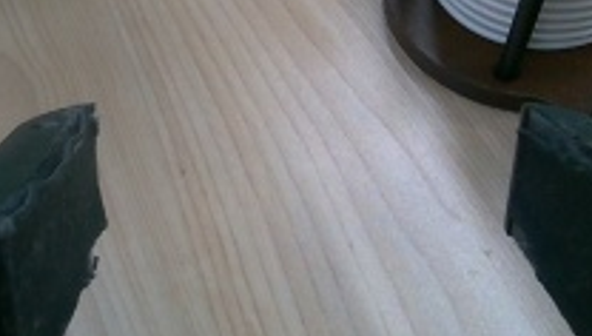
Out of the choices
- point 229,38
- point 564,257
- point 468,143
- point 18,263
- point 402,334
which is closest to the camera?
point 18,263

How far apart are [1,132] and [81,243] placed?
170mm

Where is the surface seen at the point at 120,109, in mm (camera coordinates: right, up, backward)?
(-68, 23, -235)

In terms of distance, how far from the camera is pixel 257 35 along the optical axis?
0.799ft

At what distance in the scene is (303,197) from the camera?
21.1cm

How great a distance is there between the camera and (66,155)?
0.279 ft

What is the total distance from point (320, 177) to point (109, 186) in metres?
0.075

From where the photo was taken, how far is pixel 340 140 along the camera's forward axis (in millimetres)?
219

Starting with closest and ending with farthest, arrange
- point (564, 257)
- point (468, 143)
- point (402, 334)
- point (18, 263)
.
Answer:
point (18, 263) → point (564, 257) → point (402, 334) → point (468, 143)

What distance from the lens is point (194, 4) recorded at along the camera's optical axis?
25.4 cm

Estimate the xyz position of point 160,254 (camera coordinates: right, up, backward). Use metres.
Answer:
(-0.045, -0.028, -0.207)

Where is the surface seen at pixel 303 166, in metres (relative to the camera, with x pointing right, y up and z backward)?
(0.002, 0.001, -0.216)

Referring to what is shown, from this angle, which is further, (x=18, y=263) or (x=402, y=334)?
(x=402, y=334)

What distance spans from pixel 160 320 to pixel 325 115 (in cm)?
9.0

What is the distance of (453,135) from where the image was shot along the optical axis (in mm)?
215

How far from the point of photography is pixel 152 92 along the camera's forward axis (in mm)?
237

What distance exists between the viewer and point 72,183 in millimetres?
86

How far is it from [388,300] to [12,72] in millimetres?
176

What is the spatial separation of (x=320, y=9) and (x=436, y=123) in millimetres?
68

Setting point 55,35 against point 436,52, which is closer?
point 436,52

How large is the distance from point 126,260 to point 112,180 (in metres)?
0.031

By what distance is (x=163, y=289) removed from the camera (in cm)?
20.1
